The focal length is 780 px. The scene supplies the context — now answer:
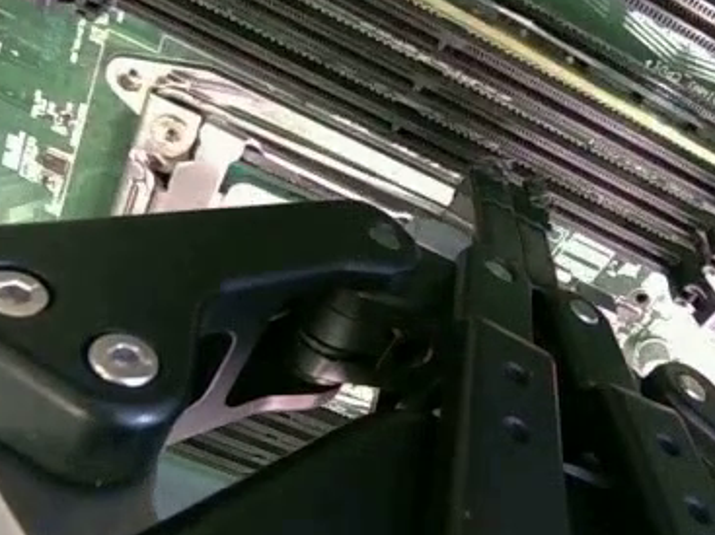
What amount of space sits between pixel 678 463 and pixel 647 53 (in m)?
0.091

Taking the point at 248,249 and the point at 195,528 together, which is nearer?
the point at 195,528

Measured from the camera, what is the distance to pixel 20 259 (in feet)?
0.262

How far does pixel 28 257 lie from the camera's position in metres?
0.080

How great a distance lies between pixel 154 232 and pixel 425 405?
37 mm

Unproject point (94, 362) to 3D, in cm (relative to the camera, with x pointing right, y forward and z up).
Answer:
(-2.4, 7.2, -0.9)

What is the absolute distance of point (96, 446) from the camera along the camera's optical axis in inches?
2.77

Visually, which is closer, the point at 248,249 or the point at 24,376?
the point at 24,376

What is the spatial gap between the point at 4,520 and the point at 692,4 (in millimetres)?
126

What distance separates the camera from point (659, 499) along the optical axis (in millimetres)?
78

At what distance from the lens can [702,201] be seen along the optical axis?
0.161 metres

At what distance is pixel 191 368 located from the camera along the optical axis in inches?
3.05

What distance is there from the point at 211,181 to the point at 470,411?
105 millimetres

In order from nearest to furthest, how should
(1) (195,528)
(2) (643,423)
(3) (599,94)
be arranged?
(1) (195,528), (2) (643,423), (3) (599,94)

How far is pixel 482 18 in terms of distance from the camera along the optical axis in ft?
0.380

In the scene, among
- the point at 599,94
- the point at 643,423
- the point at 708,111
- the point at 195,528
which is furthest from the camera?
the point at 708,111

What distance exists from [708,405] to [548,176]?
7.0cm

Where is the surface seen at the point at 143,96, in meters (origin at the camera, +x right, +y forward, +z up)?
(-0.045, 0.167, 0.036)

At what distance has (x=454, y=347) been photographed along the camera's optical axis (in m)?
0.093

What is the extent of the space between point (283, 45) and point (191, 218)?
0.070 meters

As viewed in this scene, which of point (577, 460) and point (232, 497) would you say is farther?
point (577, 460)

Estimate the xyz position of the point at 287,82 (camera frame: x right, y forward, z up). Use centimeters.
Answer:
(-1.4, 15.7, 3.7)

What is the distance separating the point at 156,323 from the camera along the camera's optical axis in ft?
0.261
